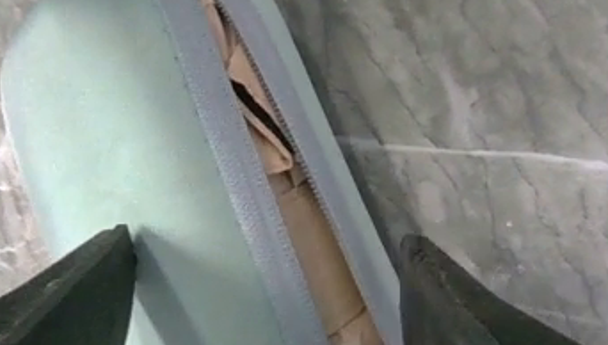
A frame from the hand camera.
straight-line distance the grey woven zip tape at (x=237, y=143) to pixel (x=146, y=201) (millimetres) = 21
